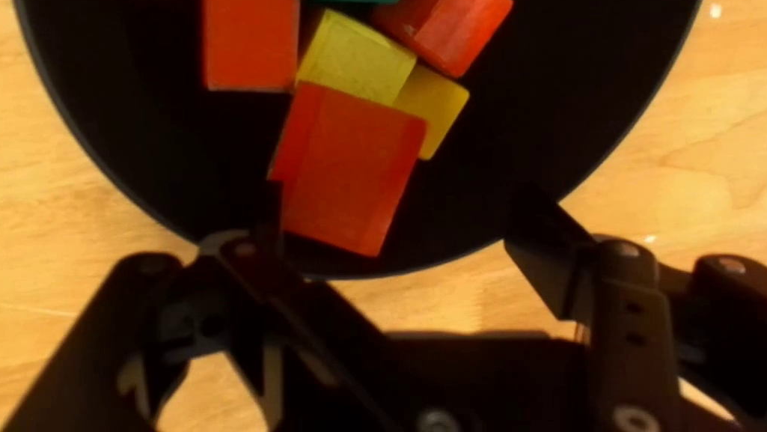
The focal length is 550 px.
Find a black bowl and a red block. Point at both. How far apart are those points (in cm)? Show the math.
Black bowl: pixel (569, 70), depth ≈ 17.6 cm
Red block: pixel (350, 144), depth ≈ 16.1 cm
Offset in the image plane ≈ 7.6 cm
Depth offset = 17.6 − 16.1 = 1.5 cm
Distance = √(offset in the image plane² + depth offset²) = √(7.6² + 1.5²) = 7.7 cm
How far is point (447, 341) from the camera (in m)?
0.10
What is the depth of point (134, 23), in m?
0.16
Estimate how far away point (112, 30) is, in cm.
15.6
